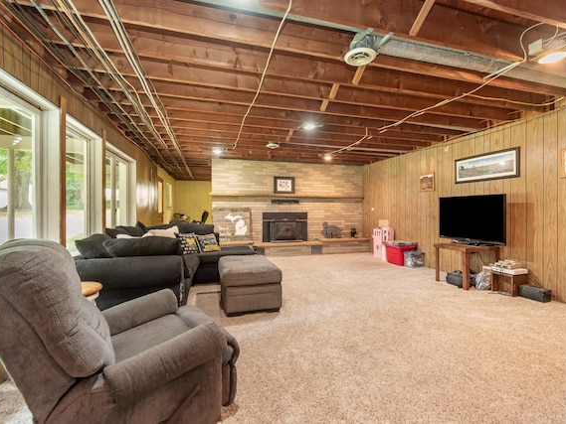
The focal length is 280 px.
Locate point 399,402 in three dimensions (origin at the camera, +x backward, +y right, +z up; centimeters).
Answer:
(-164, 70, -114)

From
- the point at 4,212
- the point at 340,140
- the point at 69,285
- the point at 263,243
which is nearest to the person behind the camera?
the point at 69,285

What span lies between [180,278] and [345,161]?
5559mm

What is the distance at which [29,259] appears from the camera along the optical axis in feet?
3.36

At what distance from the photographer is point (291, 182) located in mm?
7218

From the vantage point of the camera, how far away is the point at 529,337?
95.2 inches

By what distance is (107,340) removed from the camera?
4.54ft

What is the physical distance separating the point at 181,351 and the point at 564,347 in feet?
9.79

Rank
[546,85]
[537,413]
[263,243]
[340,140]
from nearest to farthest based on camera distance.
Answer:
[537,413], [546,85], [340,140], [263,243]

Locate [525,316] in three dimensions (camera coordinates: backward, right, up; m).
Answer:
(-2.90, 2.60, -1.12)

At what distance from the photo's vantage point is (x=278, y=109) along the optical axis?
3805mm

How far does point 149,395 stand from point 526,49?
354cm

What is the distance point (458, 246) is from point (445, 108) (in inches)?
79.2

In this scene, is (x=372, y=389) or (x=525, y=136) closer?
(x=372, y=389)

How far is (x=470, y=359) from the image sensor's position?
208cm

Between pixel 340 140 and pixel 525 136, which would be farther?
pixel 340 140

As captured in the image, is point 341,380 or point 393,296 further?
point 393,296

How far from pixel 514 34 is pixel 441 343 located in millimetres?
2649

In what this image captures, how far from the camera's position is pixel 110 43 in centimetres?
221

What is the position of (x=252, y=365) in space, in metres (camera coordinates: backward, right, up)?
(-2.06, -0.22, -1.13)

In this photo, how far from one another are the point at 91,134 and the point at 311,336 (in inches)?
144

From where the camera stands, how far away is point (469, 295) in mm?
3653

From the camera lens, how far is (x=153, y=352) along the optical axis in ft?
3.97
